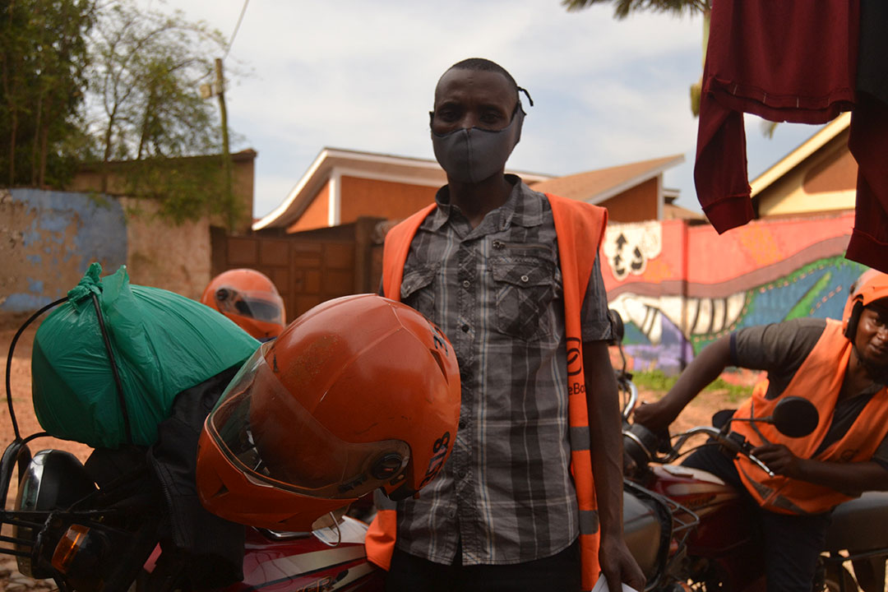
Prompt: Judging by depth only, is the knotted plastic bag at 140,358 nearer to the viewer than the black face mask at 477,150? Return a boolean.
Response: true

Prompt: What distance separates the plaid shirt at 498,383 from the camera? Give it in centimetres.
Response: Estimated at 158.1 centimetres.

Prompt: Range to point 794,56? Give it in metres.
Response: It's about 1.545 metres away.

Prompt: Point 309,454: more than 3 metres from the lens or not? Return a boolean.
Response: false

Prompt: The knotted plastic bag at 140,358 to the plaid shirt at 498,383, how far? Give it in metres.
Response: ~0.539 metres

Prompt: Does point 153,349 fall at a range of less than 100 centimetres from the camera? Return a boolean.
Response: false

